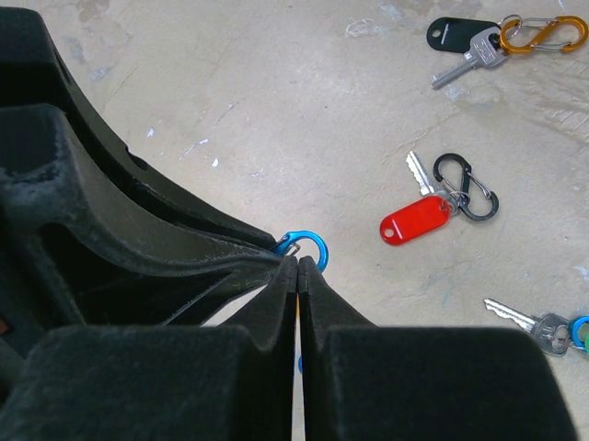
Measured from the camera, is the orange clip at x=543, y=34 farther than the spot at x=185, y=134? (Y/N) N
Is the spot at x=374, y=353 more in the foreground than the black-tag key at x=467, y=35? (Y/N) Y
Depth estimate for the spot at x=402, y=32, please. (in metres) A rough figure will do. The camera is 0.26 metres from the spot at x=402, y=32.
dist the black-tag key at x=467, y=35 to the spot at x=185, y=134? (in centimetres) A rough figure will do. I get 23 centimetres.
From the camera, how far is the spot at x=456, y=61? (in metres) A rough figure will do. 0.25 metres.
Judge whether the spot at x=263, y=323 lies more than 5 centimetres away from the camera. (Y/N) Y
